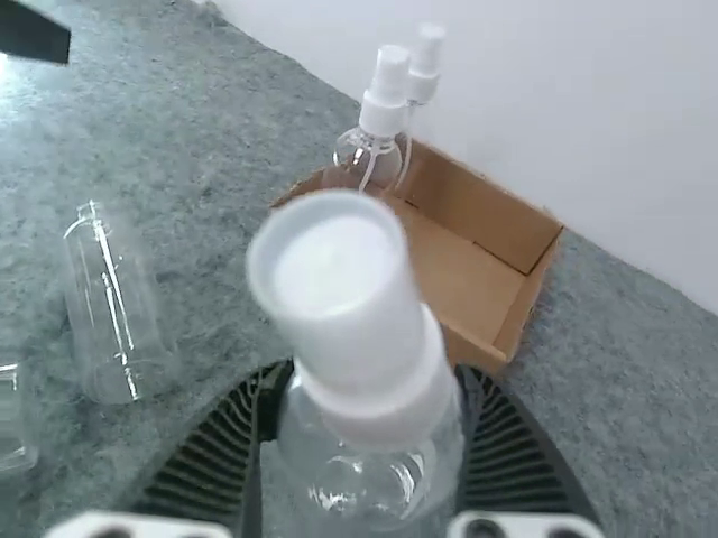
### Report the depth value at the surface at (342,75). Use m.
0.61 meters

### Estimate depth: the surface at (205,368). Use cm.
32 centimeters

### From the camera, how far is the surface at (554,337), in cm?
43 centimeters

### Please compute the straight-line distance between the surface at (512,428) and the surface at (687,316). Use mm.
506 millimeters

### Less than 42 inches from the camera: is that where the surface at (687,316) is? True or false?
true

